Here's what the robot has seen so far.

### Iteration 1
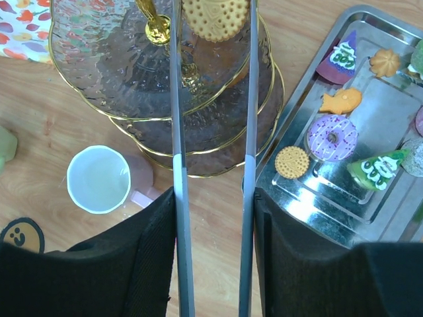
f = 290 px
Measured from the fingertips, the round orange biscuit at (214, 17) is 12.0 cm away.

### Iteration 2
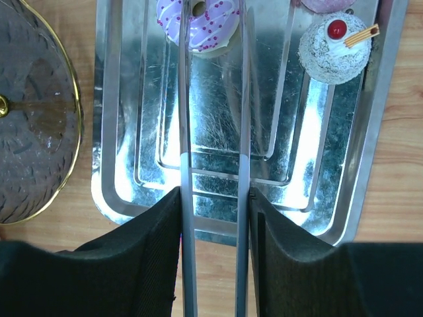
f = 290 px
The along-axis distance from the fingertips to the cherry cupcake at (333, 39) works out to 11.7 cm.
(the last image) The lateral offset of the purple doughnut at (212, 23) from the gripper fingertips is 0.8 cm to the left.
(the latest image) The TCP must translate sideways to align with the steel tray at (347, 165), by 11.2 cm to the right.
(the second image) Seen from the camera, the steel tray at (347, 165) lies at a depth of 25.2 cm.
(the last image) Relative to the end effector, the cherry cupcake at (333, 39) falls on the right.
